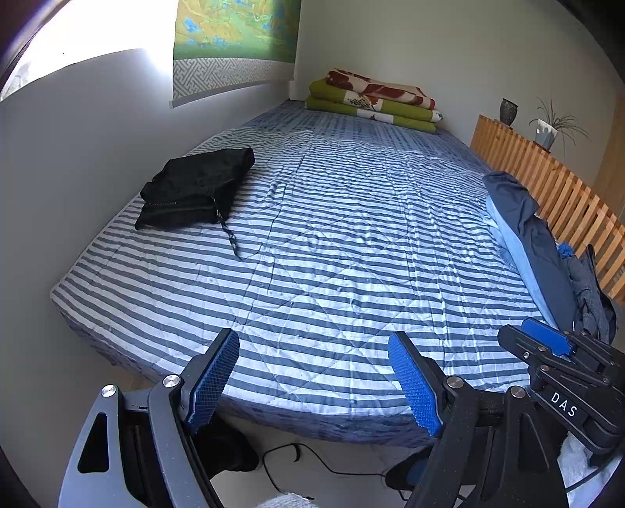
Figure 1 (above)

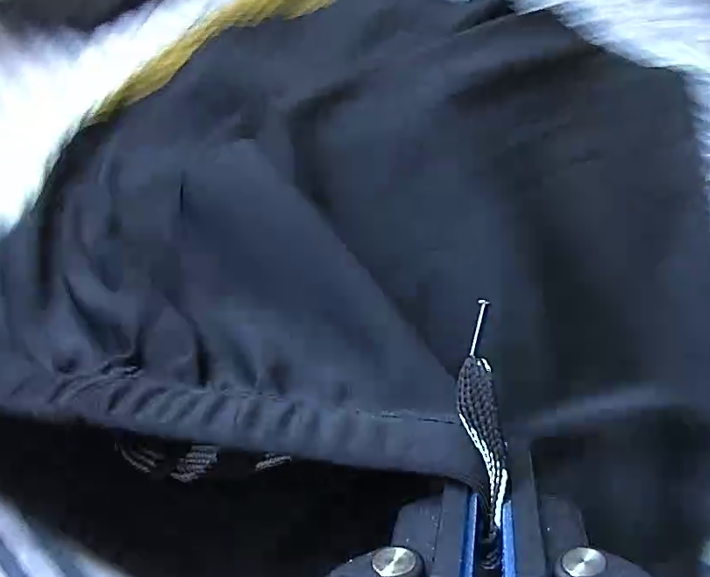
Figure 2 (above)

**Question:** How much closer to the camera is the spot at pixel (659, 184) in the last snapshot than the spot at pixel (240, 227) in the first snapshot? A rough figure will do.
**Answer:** 167 millimeters

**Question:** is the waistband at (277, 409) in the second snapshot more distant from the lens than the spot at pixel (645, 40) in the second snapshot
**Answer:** no

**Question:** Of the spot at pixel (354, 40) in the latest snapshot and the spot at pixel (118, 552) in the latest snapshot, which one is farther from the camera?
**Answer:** the spot at pixel (354, 40) in the latest snapshot

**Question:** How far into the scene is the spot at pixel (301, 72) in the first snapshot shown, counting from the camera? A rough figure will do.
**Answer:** approx. 1542 millimeters

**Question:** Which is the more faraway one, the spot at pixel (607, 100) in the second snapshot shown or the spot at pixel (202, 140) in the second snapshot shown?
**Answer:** the spot at pixel (607, 100) in the second snapshot shown

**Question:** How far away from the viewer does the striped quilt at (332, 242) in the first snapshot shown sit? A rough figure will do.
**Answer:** approx. 443 millimeters

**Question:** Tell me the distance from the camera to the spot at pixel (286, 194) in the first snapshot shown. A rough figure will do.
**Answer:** approx. 542 millimeters

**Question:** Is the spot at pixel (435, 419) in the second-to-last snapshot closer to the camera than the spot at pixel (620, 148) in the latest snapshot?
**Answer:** yes

